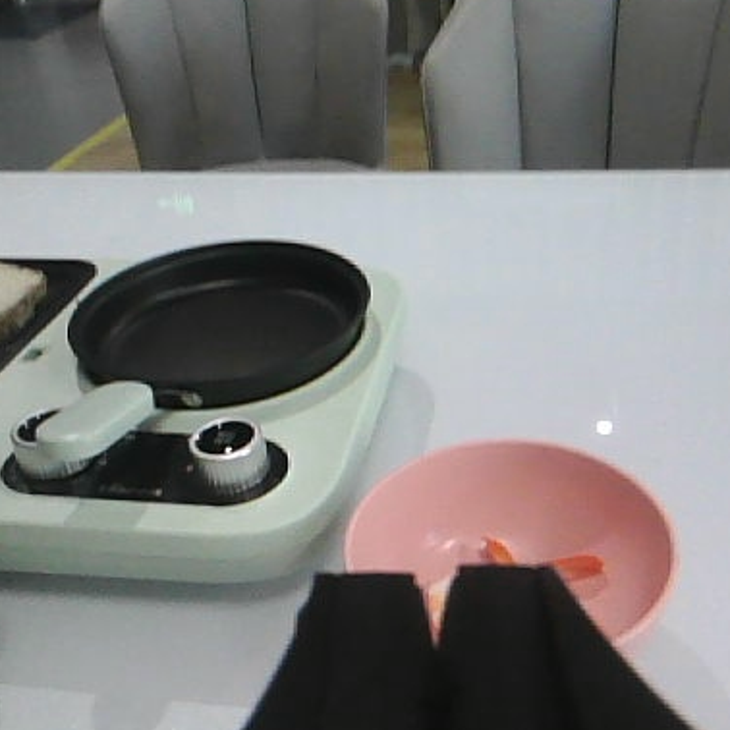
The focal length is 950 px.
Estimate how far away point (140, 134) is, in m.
1.698
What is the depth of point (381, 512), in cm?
40.9
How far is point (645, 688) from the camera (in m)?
0.086
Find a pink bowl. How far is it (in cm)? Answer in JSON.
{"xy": [545, 499], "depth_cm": 43.3}
